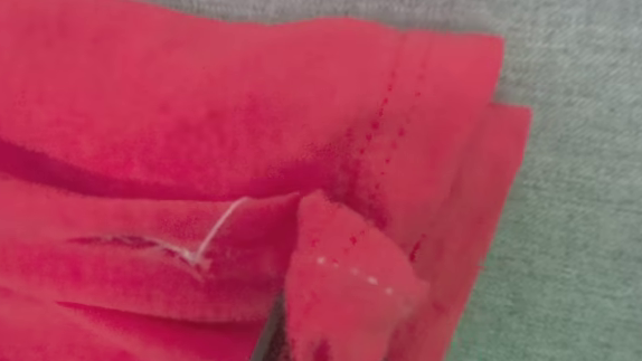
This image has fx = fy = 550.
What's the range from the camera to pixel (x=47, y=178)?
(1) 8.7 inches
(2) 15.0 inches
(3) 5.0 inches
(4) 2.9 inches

(3) 5.0 inches

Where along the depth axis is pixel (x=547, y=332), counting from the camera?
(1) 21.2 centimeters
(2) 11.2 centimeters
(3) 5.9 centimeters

(2) 11.2 centimeters

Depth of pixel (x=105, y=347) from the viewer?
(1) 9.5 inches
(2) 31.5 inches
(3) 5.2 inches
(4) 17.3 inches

(3) 5.2 inches

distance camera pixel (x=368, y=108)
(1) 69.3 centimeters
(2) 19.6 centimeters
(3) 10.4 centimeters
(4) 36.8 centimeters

(3) 10.4 centimeters

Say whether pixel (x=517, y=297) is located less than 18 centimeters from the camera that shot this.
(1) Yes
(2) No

(1) Yes

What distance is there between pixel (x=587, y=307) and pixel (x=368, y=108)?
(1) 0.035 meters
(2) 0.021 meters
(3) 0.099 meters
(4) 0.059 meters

(4) 0.059 meters

